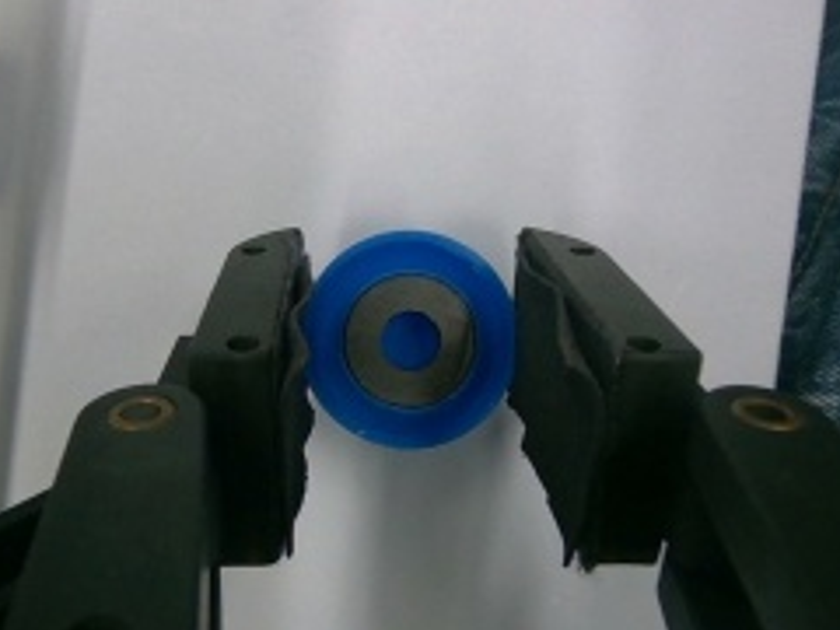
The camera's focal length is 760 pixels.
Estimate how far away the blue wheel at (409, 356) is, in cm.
9.6
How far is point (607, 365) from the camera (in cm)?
7.5
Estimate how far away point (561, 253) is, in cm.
9.5
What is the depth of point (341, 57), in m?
0.118
